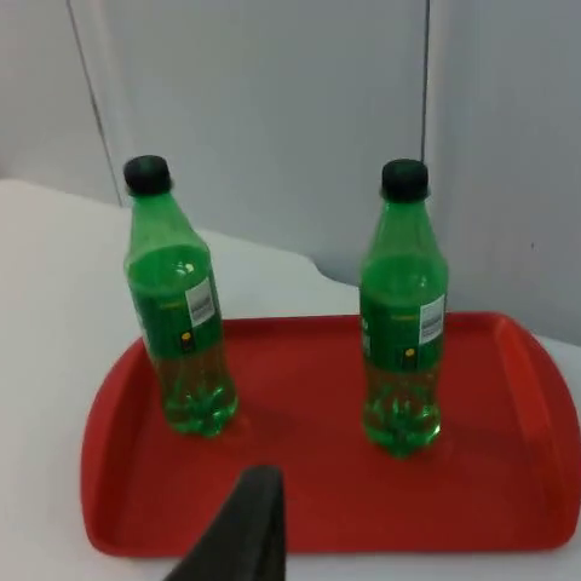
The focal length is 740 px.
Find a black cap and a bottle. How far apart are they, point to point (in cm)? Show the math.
Black cap: pixel (404, 176), depth ≈ 45.8 cm
Bottle: pixel (167, 265), depth ≈ 51.2 cm
Difference in the image plane ≈ 16.6 cm
Depth difference = 51.2 - 45.8 = 5.4 cm
Total distance = √(difference in the image plane² + depth difference²) = √(16.6² + 5.4²) = 17.5 cm
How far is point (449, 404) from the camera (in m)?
0.63
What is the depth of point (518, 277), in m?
0.70
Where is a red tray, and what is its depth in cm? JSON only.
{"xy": [495, 484], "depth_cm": 56.4}
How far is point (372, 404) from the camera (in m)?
0.58
